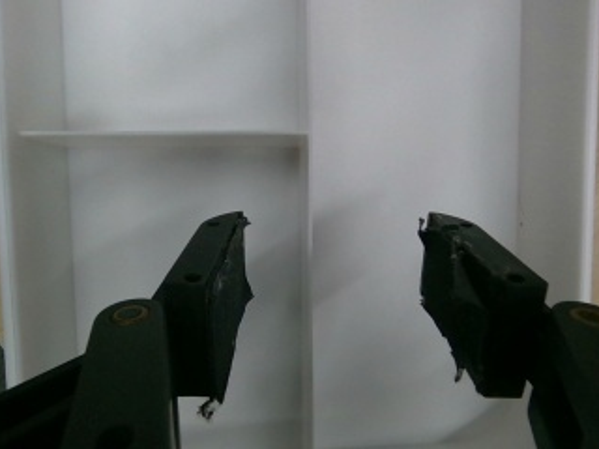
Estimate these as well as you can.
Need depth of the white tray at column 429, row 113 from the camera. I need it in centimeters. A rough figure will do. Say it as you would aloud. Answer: Fourteen centimetres.
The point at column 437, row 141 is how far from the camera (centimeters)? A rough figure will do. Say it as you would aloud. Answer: Fourteen centimetres.
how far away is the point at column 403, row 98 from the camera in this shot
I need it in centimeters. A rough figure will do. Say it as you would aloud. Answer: Fourteen centimetres.
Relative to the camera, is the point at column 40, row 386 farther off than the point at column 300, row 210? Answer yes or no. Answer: No.
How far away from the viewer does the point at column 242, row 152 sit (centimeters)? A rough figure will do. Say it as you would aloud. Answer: Fourteen centimetres.
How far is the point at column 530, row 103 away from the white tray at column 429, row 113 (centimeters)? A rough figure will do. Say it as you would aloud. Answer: Three centimetres.
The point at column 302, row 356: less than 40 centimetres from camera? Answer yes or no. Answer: Yes.
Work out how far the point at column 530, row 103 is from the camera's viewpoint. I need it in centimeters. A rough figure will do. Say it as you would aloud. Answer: Fourteen centimetres.
